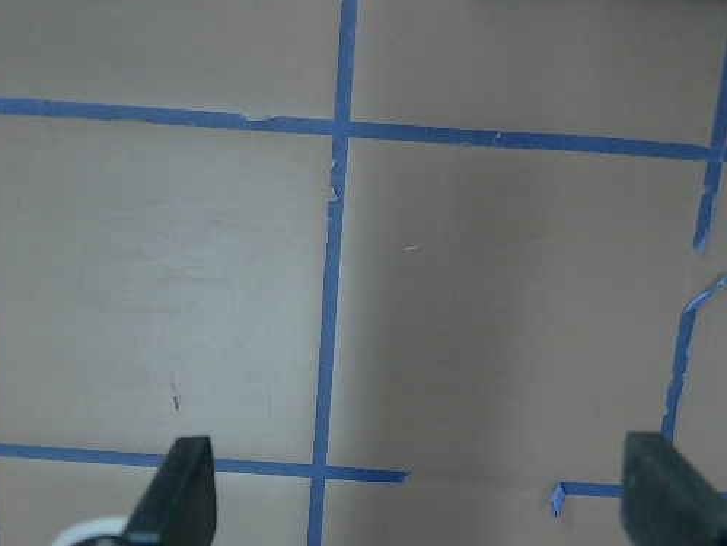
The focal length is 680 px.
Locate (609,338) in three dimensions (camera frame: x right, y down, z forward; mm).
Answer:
(166, 44, 457)

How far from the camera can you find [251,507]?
0.486 meters

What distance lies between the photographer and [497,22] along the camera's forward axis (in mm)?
423

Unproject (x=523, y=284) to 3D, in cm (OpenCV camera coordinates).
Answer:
(10.6, 0.8, 45.2)

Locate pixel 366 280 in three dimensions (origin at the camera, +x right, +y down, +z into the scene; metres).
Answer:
(0.002, 0.005, 0.454)

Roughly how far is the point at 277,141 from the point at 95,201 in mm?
126

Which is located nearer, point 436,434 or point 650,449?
point 650,449

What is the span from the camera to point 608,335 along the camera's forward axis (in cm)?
45.7

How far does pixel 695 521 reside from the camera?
4.30 inches

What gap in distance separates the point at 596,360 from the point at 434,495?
0.148 m

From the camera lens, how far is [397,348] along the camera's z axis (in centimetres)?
46.2

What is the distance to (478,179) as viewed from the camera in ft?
1.446

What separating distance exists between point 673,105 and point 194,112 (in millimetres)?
303

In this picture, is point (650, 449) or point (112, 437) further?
point (112, 437)

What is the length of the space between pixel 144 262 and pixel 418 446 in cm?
22.5

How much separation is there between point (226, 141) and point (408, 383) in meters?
0.201

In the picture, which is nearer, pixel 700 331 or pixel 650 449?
pixel 650 449

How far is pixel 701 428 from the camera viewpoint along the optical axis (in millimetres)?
467

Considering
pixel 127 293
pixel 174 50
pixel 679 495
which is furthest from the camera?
pixel 127 293

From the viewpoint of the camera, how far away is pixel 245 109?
436 mm

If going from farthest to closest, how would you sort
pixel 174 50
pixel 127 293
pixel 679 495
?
pixel 127 293
pixel 174 50
pixel 679 495

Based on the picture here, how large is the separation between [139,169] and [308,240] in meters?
0.118

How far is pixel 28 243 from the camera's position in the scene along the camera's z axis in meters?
0.454
